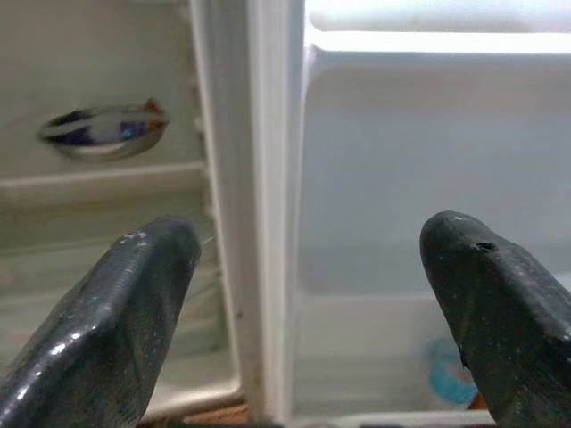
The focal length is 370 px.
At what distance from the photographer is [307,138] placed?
25.2cm

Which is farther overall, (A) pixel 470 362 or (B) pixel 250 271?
(B) pixel 250 271

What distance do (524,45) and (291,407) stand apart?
0.44 metres

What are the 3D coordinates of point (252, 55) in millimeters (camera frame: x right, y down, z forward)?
(-24, -108, 247)

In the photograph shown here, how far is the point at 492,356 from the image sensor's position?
7.1cm

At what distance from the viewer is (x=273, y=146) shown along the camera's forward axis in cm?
25.0

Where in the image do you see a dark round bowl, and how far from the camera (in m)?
(103, 134), 0.464 m

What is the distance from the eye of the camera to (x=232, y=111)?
0.32 meters

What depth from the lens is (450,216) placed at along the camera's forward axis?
9.4cm

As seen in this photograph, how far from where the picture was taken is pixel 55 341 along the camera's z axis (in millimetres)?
54

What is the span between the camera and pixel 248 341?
1.644 feet

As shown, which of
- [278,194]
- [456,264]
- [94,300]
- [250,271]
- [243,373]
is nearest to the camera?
[94,300]

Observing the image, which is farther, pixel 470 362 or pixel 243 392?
pixel 243 392

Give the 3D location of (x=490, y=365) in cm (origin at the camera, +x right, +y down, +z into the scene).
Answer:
(4.0, 3.0, 7.1)

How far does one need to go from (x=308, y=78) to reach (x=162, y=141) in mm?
329

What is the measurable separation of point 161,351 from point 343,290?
269 mm

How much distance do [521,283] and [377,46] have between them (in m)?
0.18

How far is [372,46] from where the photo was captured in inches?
8.03
